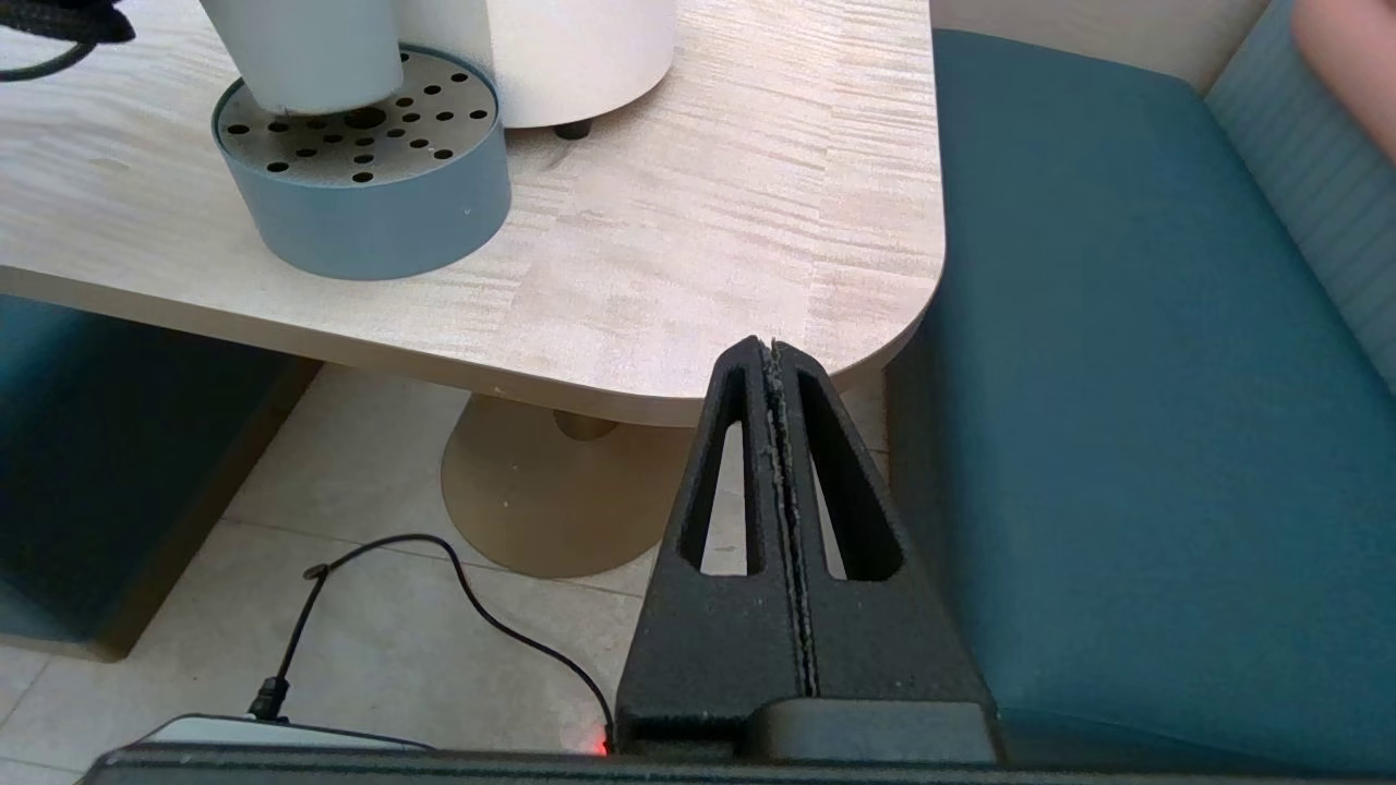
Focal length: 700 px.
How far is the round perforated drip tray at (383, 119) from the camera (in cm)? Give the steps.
Physical size ~ 11.3 cm
Edges: (226, 152), (494, 97)
Apparent size = sqrt((494 - 226)**2 + (152 - 97)**2) = 274 px
Distance = focal length * physical size / apparent size = 700 * 11.3 / 274 = 28.9 cm
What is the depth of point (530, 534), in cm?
99.6
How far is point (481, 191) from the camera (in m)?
0.313
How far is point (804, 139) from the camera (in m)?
0.418
